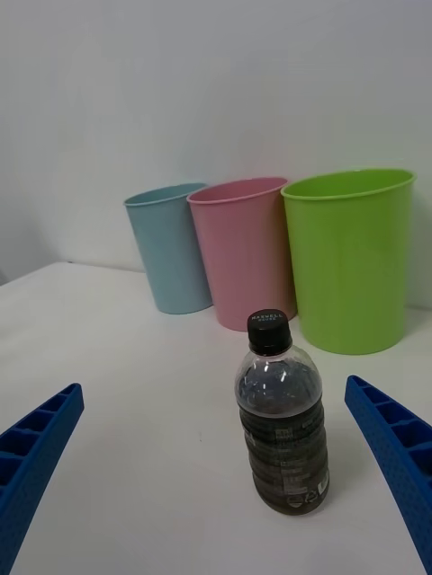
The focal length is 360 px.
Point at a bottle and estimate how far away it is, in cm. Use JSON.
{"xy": [281, 415], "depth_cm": 25.6}
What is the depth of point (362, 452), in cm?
34.8
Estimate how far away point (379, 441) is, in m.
0.111
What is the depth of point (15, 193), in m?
1.185
